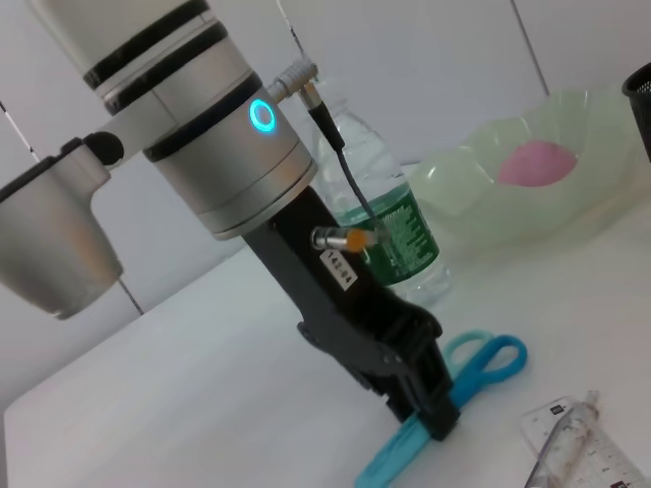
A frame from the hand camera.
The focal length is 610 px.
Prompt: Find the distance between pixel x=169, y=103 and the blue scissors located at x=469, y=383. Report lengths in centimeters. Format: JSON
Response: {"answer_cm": 21.0}

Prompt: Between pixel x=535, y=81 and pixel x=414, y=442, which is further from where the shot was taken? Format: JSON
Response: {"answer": "pixel x=535, y=81"}

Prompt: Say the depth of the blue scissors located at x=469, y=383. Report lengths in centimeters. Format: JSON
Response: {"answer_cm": 33.1}

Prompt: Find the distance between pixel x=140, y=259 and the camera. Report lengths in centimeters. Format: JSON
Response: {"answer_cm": 84.9}

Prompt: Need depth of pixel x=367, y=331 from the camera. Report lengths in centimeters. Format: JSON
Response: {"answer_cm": 27.9}

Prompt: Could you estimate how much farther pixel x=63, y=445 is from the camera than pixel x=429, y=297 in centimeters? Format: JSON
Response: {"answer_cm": 10.0}

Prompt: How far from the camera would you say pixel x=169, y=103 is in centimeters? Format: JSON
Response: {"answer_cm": 23.4}

